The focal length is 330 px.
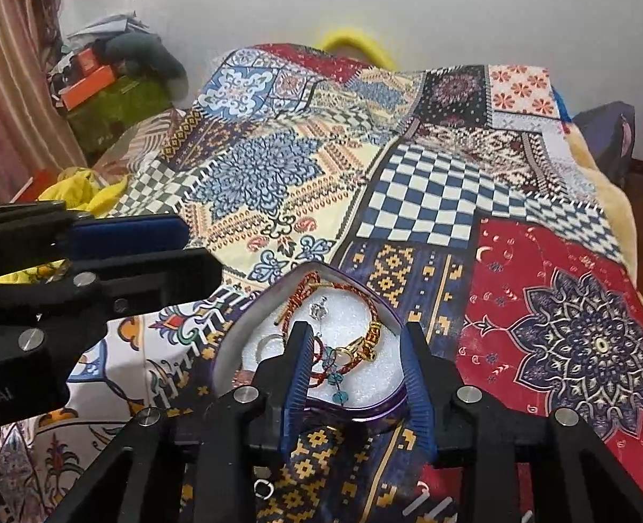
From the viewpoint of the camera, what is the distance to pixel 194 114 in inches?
19.77

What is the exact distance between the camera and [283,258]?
245 mm

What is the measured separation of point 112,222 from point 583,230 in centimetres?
35.2

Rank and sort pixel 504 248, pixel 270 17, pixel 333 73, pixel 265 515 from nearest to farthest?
pixel 265 515 → pixel 504 248 → pixel 333 73 → pixel 270 17

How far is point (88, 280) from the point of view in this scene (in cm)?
7.6

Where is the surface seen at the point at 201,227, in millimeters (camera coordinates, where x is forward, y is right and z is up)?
(276, -106, 29)

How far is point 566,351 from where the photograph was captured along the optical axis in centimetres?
14.1

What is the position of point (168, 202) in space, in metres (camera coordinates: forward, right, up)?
(0.303, -0.156, 0.058)

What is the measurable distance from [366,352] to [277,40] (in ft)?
4.84

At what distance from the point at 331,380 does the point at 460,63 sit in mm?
1341

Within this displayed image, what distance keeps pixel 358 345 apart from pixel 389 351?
1.7 centimetres

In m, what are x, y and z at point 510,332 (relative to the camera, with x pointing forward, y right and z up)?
(0.162, 0.106, -0.041)

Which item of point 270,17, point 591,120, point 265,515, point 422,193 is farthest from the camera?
point 270,17

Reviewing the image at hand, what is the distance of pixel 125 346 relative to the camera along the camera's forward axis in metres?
0.20

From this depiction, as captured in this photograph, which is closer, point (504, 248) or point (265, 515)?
point (265, 515)

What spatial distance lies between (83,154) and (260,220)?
1848 millimetres

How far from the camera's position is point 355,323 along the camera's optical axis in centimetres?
17.2

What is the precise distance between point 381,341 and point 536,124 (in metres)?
0.49

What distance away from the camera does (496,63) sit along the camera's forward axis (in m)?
0.98

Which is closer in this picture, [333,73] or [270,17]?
[333,73]

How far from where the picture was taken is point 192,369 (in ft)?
0.62

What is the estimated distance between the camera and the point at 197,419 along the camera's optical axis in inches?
2.94

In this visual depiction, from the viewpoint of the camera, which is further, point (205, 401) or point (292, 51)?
point (292, 51)
